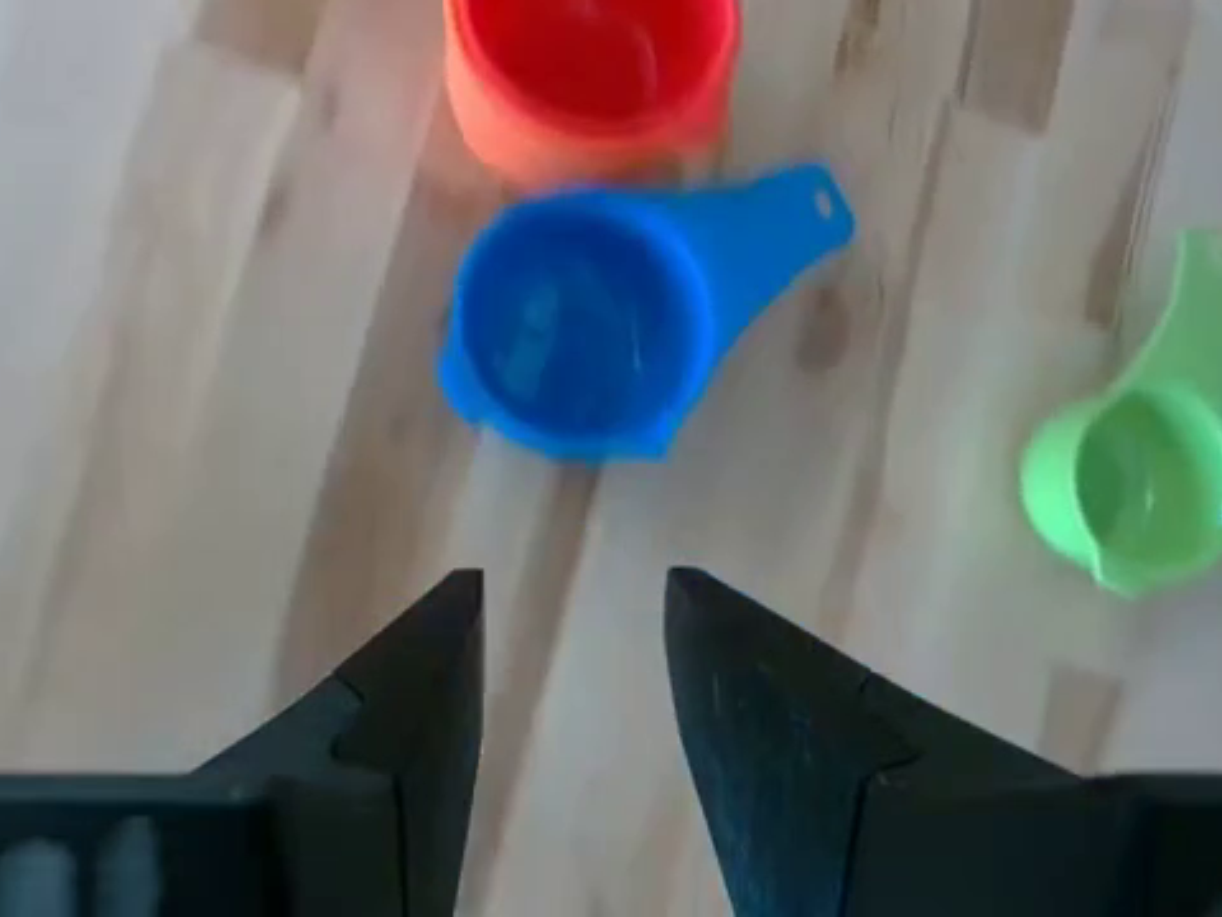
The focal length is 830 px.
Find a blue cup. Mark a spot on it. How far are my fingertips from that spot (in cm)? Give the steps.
Where the fingertips would meet: pixel (586, 610), depth ~ 11.0 cm
Blue cup: pixel (619, 281), depth ~ 26.6 cm
Ahead = object depth - fingertip depth = 26.6 - 11.0 = 15.6 cm
Right of the fingertips ~ 2.5 cm
Down from the fingertips ~ -7.8 cm
Total distance = sqrt(ahead**2 + right**2 + down**2) = sqrt(15.6**2 + 2.5**2 + (-7.8)**2) = 17.6 cm
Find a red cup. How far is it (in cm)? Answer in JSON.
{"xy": [586, 77], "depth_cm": 27.7}
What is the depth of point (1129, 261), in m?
0.314
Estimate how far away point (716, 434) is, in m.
0.287
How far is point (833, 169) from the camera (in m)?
0.298
